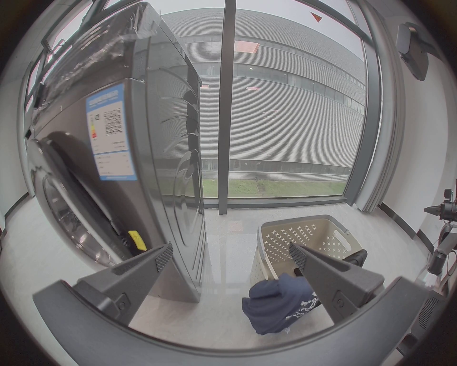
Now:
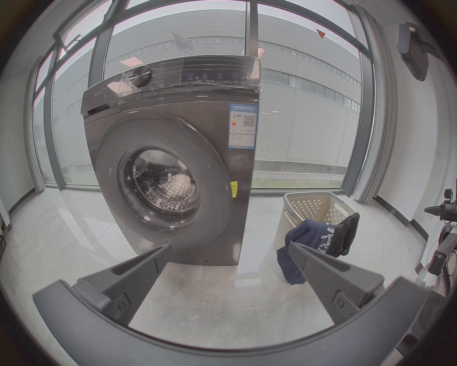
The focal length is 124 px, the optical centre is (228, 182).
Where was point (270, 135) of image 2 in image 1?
[255, 135]
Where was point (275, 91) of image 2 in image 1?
[261, 80]
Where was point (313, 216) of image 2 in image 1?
[304, 243]
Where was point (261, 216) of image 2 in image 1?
[241, 236]
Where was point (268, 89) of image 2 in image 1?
[252, 78]
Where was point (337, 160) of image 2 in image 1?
[338, 161]
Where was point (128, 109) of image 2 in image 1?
out of view
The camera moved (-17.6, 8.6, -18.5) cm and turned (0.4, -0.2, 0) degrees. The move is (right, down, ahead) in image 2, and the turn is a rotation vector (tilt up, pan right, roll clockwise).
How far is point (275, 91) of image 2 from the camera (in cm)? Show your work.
Match in image 1: (261, 80)
Lens distortion: too large to triangulate
Depth ≈ 88.4 cm
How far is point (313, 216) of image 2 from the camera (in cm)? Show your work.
Match in image 1: (304, 243)
Lens distortion: too large to triangulate
Depth ≈ 70.1 cm
